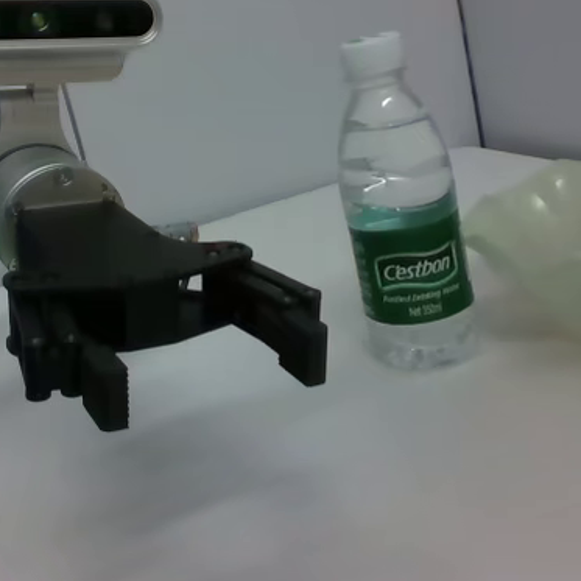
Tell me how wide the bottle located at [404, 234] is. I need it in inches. approximately 2.3 in
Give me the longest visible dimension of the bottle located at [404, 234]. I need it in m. approximately 0.176 m
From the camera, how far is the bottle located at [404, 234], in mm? approximately 486 mm
